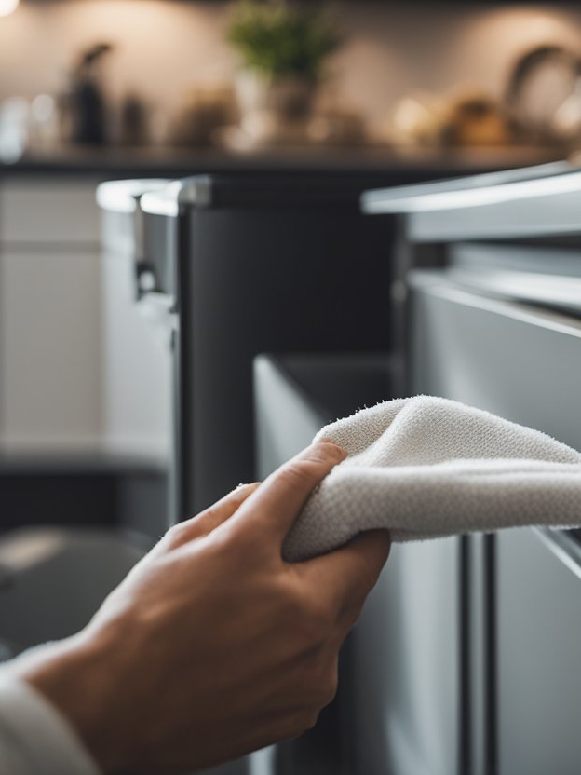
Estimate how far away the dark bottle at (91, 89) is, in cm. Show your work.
Edges: (95, 43), (89, 146)
Actual span ≈ 26.0 cm
Apparent span = sqrt((95 - 89)^2 + (146 - 43)^2) = 103 px
Focal length ≈ 1150 px
Depth = focal length * actual span / apparent span = 1150 * 26.0 / 103 = 290.3 cm
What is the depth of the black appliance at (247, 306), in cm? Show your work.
Edges: (190, 177), (190, 516)
Actual span ≈ 25.2 cm
Apparent span = 516 - 177 = 339 px
Depth = focal length * actual span / apparent span = 1150 * 25.2 / 339 = 85.5 cm
